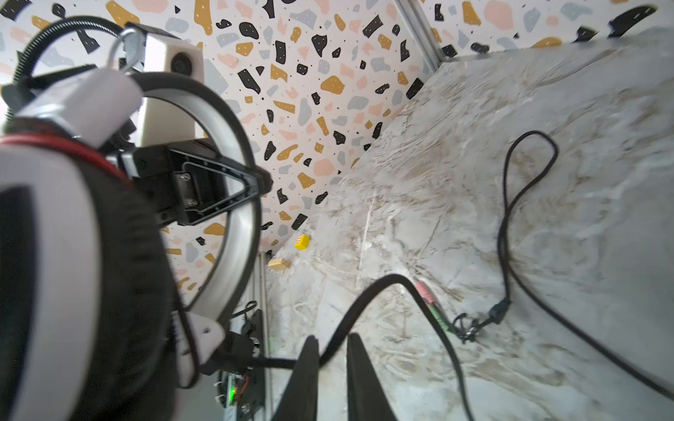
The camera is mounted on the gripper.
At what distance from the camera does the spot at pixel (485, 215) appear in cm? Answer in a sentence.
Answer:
The spot at pixel (485, 215) sits about 32.3 cm away.
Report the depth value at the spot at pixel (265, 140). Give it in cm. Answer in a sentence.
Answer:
The camera is 64.3 cm from the spot at pixel (265, 140).
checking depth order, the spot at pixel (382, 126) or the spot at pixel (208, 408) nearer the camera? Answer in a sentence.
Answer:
Pretty sure it's the spot at pixel (208, 408).
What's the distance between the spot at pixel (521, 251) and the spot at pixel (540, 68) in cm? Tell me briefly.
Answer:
Somewhere around 30.9 cm.
